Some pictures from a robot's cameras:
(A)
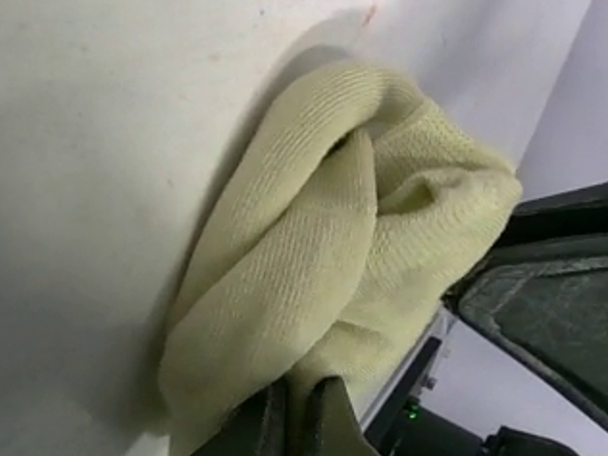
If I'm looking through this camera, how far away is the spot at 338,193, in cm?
12.6 centimeters.
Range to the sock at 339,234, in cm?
Roughly 12.3 centimeters from the viewpoint.
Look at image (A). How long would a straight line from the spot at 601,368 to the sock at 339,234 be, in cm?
Somewhere around 7.0 centimeters.
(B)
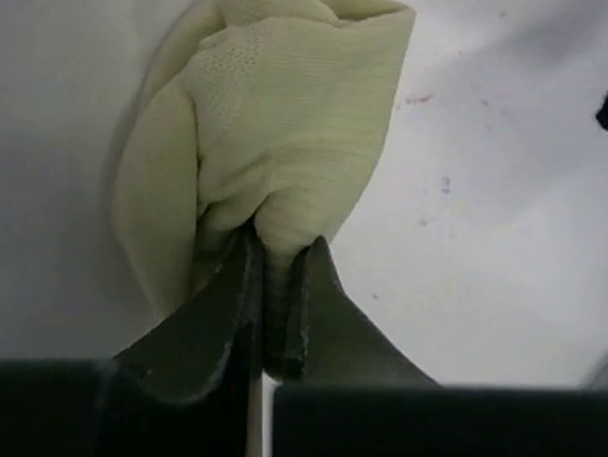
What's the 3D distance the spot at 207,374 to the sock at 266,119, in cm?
Straight line: 6.7 centimeters.
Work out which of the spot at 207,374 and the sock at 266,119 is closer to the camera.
It's the spot at 207,374.
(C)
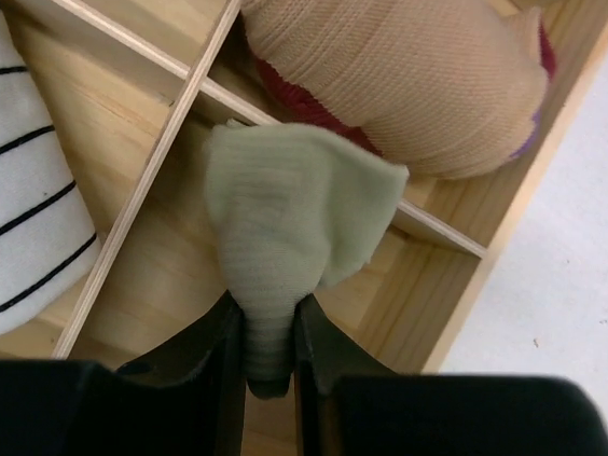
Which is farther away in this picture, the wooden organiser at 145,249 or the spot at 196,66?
The wooden organiser at 145,249 is further away.
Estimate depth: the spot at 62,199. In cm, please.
11.3 centimeters or so.
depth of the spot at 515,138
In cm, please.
Depth: 13.0 centimeters.
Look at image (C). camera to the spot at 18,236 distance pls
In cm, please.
Roughly 10.3 centimeters from the viewpoint.
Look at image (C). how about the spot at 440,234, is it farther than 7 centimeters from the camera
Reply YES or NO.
YES
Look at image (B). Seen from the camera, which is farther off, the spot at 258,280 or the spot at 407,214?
Probably the spot at 407,214.
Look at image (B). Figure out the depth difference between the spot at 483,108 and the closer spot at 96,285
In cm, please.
Estimated 9.4 centimeters.
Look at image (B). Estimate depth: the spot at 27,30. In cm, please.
About 12.0 centimeters.
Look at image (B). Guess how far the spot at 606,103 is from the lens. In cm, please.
Its depth is about 16.3 centimeters.
